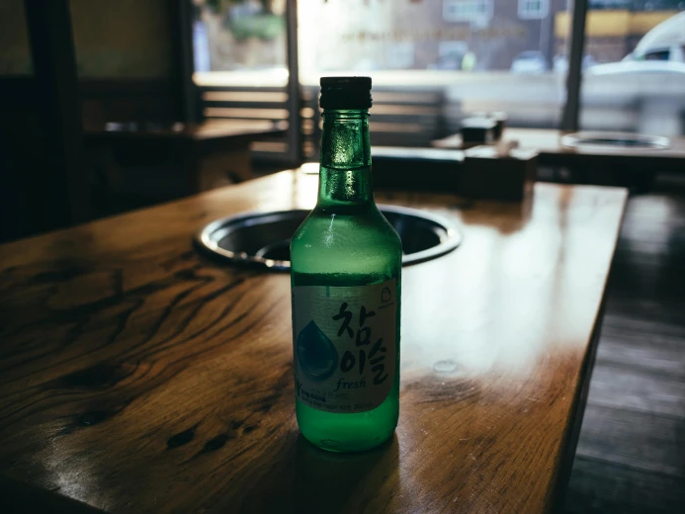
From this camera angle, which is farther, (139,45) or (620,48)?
(139,45)

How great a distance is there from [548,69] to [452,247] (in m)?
4.94

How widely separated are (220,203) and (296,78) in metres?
5.16

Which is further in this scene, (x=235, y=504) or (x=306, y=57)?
(x=306, y=57)

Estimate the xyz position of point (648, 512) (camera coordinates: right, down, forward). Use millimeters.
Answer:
(717, 597, 1424)

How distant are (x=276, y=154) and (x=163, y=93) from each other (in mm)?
1417

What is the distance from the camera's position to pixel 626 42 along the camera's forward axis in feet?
17.1

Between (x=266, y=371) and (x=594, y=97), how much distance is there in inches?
217

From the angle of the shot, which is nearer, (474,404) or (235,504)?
(235,504)

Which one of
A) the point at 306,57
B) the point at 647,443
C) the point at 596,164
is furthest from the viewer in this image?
the point at 306,57

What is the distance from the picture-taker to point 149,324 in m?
0.79

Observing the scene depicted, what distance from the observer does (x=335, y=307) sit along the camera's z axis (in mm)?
470

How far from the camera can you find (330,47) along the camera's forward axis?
6.36 metres

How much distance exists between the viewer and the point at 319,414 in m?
0.51

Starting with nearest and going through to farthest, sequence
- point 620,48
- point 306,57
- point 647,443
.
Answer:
point 647,443, point 620,48, point 306,57

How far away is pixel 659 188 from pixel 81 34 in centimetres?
545

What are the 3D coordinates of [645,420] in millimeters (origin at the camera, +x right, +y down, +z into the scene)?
(906, 488, 1819)

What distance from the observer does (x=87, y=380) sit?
0.64 m

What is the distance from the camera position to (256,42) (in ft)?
21.7

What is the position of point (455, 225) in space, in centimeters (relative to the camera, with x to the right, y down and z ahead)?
(23, -6, 127)

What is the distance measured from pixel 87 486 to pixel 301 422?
0.17 meters

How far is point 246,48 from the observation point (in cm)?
674

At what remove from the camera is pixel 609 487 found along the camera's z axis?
1.52 meters
